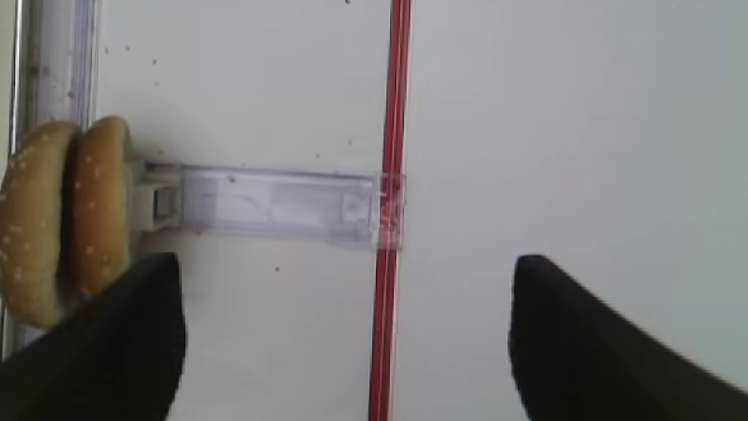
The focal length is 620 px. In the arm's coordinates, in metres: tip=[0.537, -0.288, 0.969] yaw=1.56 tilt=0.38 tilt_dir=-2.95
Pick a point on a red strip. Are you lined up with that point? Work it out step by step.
Red strip: pixel (377, 355)
Spot straight below the gripper: (375, 193)
Gap right in the picture ~ 0.002 m
Gap up in the picture ~ -0.083 m
Picture right, in the arm's axes = (cos(yaw), sin(yaw)) = (cos(1.56), sin(1.56)) = (0.011, 1.000)
Picture up, in the arm's axes = (-sin(yaw), cos(yaw)) = (-1.000, 0.011)
Move = gap right * picture right + gap up * picture up = 0.002 * (0.011, 1.000) + (-0.083) * (-1.000, 0.011) = (0.083, 0.001) m
Goal = tip + move = (0.537, -0.288) + (0.083, 0.001) = (0.620, -0.287) m
Length of the move = sqrt(0.083**2 + 0.001**2) = 0.083 m
Lined up (within 0.02 m)? 0.083 >= 0.02, so no
